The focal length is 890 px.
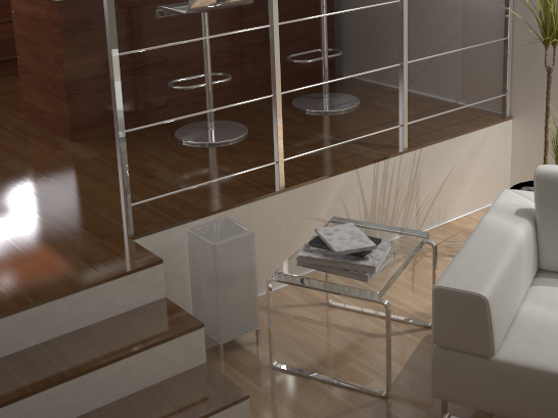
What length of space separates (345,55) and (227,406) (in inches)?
124

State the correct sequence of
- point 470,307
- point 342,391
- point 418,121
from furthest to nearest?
point 418,121, point 342,391, point 470,307

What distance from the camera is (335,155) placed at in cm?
429

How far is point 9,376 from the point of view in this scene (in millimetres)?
2878

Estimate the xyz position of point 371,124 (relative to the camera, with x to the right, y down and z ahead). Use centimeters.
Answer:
(48, -45, 473)

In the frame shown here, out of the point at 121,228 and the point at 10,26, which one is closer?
the point at 121,228

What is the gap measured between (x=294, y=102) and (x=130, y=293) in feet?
7.12

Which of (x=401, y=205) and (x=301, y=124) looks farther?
(x=301, y=124)

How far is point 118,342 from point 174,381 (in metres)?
0.23

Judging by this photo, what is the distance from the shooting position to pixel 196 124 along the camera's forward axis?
15.7 feet

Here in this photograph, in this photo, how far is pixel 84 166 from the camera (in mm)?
4261

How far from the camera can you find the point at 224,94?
515 cm

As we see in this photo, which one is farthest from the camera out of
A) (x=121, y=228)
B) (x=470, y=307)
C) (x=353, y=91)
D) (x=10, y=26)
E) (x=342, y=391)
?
(x=10, y=26)

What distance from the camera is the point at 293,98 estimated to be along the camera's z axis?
17.2 feet

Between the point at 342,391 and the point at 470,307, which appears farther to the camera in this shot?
the point at 342,391

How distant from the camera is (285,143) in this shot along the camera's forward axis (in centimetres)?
448

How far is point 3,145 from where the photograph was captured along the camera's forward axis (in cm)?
460

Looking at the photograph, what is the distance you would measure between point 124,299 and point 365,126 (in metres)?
1.93

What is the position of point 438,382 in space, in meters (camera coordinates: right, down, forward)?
(0.49, 0.53, 2.90)

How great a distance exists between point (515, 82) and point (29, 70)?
261cm

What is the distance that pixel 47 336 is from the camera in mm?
3072

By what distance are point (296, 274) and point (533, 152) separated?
6.54 ft

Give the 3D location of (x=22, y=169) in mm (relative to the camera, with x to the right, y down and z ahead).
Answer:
(-1233, -188, 4247)
